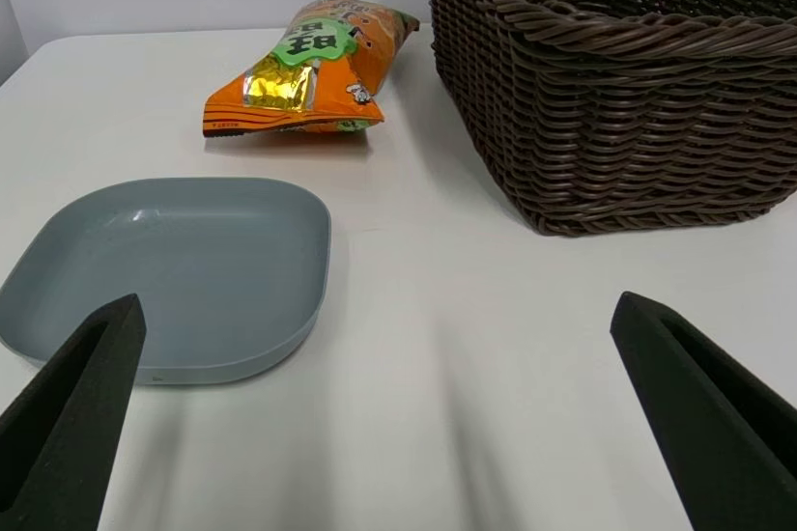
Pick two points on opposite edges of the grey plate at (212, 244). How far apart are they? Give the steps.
Real size ~ 14.0 cm
Opposite edges: (5, 280), (325, 280)
Apparent size = 325 - 5 = 320 px
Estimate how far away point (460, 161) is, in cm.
38.2
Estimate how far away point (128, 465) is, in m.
0.219
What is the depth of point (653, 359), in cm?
10.8
